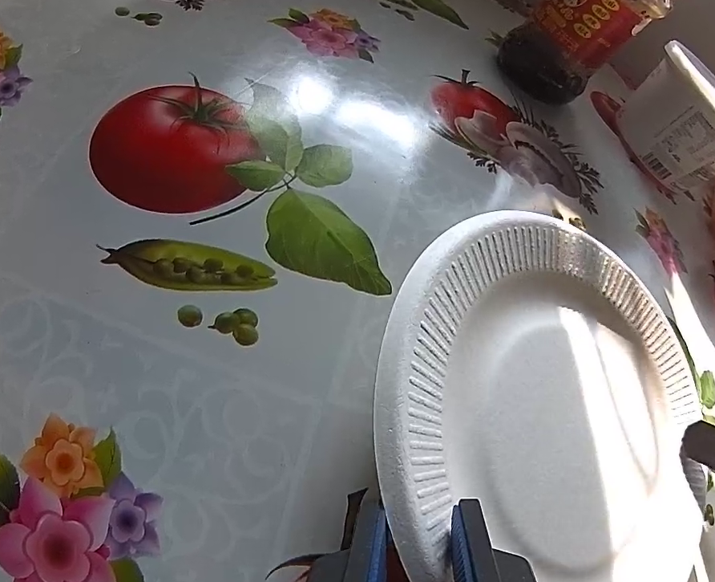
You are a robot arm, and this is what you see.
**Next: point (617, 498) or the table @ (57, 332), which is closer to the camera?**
When point (617, 498) and the table @ (57, 332) are compared by distance to the camera, the closer is the table @ (57, 332).

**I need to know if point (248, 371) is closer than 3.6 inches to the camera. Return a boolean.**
False

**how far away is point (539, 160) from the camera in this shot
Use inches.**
The camera sees point (539, 160) at a depth of 10.3 inches.

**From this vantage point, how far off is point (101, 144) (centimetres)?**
In this image, the depth of point (101, 144) is roughly 16.2 centimetres.

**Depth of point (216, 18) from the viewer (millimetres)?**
From the lens, point (216, 18) is about 221 millimetres away.

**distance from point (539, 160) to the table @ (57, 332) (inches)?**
The segment joining point (539, 160) and the table @ (57, 332) has a length of 9.8 inches.

